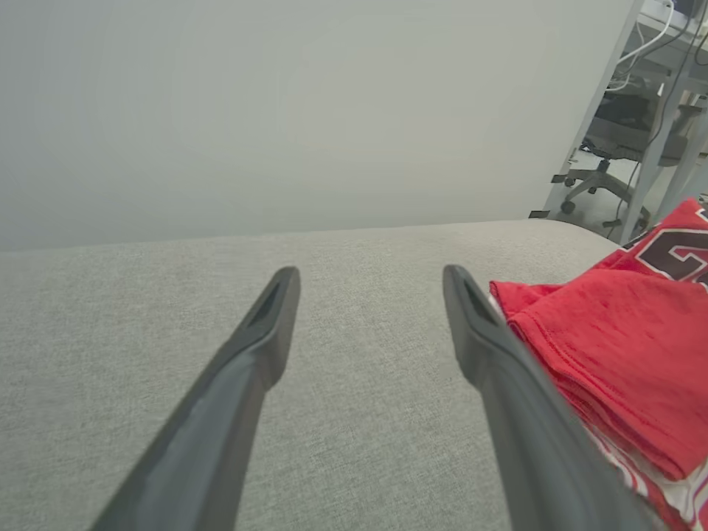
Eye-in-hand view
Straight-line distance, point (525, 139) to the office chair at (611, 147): 47.8 in.
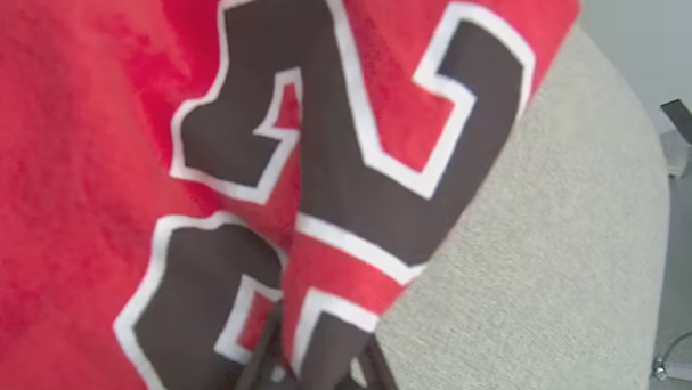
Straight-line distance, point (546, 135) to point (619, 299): 4.2 in.
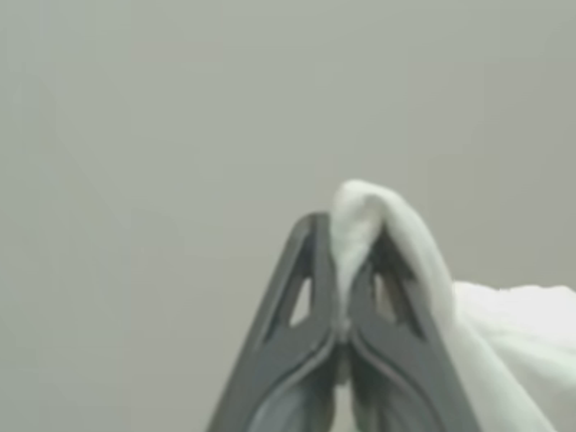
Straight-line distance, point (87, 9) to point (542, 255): 17.0 in.
